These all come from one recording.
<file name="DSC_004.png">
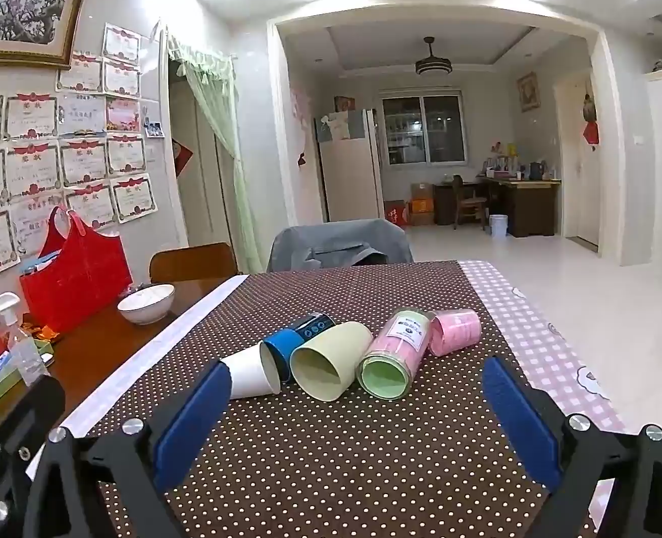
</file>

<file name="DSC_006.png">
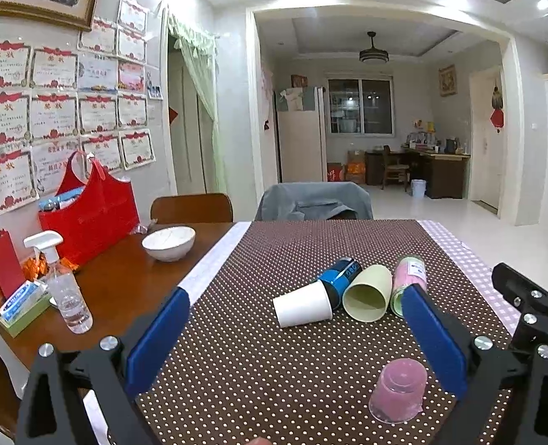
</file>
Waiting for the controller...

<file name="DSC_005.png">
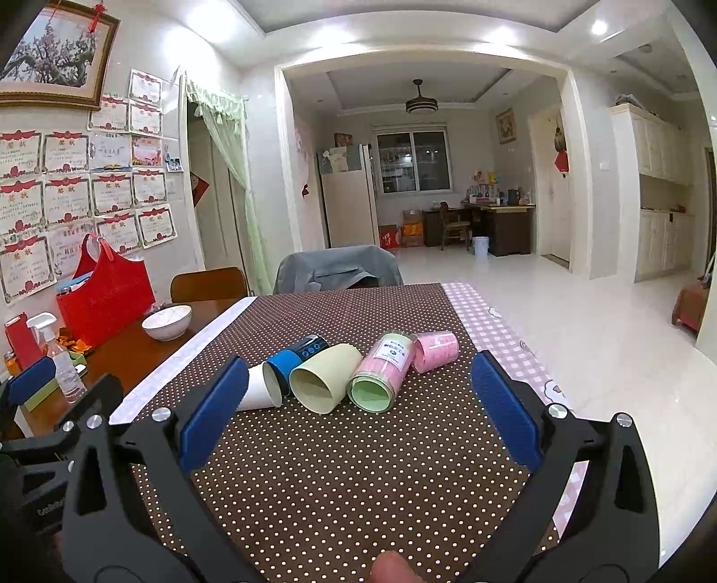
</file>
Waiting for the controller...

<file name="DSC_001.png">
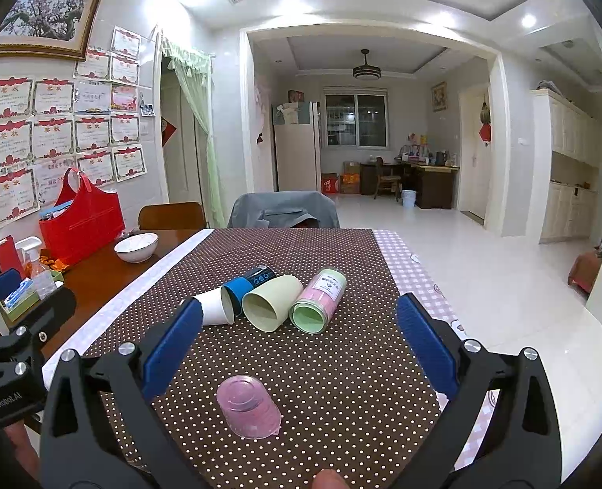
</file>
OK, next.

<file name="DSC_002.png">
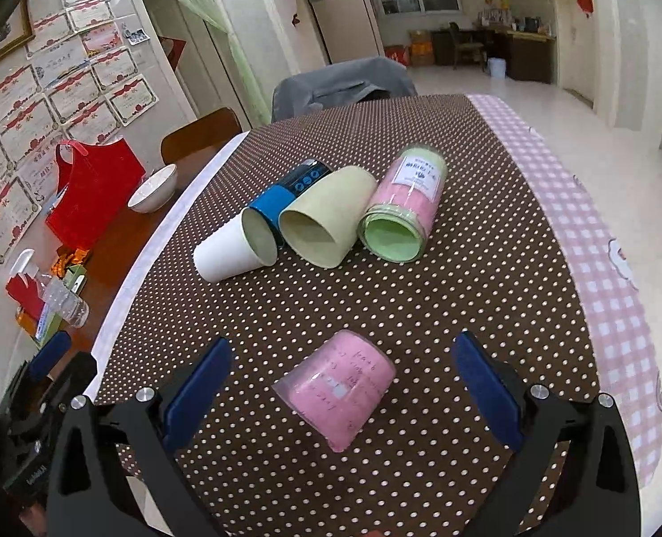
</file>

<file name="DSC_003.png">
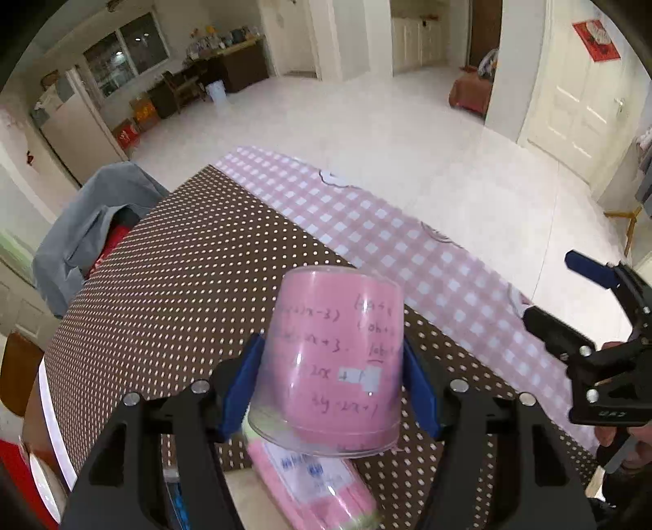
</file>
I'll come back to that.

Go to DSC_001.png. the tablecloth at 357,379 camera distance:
12 inches
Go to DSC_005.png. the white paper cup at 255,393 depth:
14 inches
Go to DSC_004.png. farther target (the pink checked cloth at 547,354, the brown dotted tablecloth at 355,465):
The pink checked cloth
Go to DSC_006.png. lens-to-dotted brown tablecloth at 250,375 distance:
13 inches
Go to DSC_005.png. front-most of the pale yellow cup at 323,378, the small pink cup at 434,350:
The pale yellow cup
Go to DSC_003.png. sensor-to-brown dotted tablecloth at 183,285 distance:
11 inches
